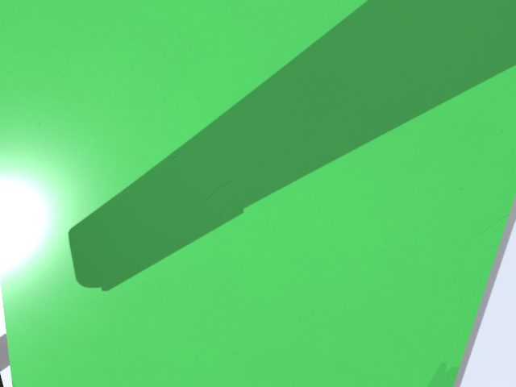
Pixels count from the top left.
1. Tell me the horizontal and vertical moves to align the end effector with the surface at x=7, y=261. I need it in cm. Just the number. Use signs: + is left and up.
5.4, 0.8
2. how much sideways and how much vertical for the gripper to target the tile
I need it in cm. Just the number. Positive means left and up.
0.2, 2.6
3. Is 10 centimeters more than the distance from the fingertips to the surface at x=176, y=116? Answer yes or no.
Yes
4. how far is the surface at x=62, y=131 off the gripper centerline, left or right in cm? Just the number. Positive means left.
3.7
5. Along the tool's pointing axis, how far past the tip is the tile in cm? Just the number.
1.7
